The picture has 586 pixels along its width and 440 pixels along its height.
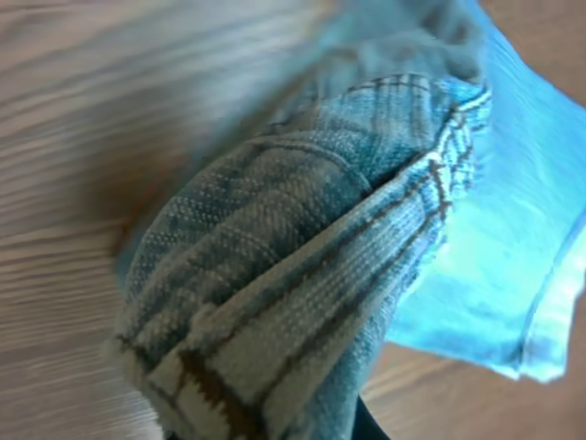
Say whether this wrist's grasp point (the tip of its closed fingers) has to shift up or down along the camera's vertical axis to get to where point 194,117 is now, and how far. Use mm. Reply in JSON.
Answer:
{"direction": "up", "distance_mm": 97}

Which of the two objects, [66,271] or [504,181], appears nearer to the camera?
[66,271]

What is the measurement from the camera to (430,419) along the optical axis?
0.346 meters

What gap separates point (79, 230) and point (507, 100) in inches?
11.82

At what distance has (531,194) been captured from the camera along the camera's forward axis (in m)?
0.310

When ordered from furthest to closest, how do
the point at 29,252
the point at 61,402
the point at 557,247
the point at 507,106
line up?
the point at 557,247 → the point at 507,106 → the point at 61,402 → the point at 29,252

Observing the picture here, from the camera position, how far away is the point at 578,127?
12.09 inches

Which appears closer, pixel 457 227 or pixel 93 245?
pixel 93 245

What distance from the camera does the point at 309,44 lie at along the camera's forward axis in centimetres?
25.0

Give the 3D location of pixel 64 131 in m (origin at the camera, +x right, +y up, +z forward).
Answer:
(-0.134, 0.052, 0.226)

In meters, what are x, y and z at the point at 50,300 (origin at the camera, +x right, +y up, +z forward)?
(-0.154, -0.051, 0.246)

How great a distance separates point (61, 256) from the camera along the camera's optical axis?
9.51 inches

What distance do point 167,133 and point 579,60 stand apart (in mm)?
303

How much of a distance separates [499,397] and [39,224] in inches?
15.58

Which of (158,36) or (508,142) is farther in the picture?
(508,142)

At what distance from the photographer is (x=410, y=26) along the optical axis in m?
0.264

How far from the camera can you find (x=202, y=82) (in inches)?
9.42

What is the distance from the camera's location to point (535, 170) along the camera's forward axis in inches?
12.01

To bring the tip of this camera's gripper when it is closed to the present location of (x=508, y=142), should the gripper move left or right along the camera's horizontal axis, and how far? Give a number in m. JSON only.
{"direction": "right", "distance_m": 0.160}

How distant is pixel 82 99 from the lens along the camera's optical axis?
0.225 metres

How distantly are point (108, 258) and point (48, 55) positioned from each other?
0.402 ft

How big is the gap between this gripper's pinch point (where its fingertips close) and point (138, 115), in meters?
0.191

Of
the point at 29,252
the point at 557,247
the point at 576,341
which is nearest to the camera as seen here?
the point at 29,252

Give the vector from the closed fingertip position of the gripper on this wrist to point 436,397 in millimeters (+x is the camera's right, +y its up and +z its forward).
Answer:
(127, -119, 247)

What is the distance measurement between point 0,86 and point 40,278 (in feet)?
0.375

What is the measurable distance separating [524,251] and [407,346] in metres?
0.122

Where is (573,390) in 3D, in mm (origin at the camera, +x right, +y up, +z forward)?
(266, -162, 381)
